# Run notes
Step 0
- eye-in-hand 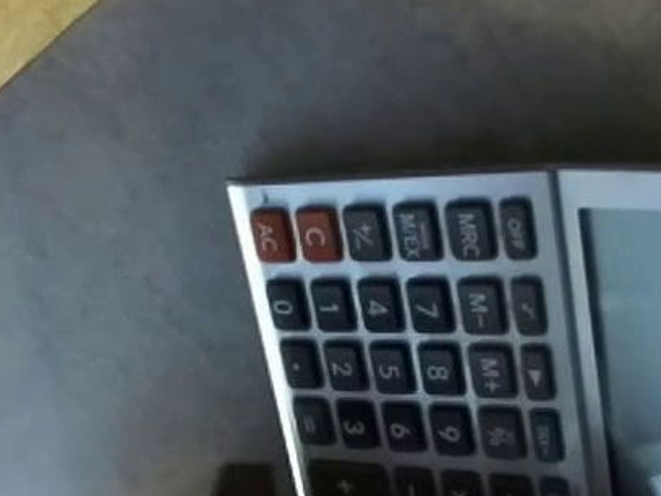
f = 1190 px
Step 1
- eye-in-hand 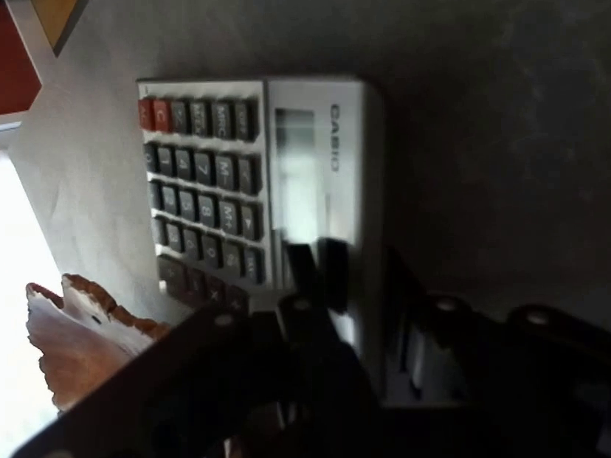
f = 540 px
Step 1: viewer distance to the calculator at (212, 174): 7.9 in
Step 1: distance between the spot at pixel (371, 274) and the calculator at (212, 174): 3.0 in
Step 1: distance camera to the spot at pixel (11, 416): 70.5 in
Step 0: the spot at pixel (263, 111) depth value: 12.3 in
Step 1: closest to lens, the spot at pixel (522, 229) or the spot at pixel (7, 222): the spot at pixel (522, 229)
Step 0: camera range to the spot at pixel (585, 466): 11.4 in
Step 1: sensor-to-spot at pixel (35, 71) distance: 81.1 in
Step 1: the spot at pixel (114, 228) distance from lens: 12.5 in
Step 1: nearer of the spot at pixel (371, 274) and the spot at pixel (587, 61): the spot at pixel (587, 61)
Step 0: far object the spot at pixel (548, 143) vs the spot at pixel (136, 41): the spot at pixel (136, 41)
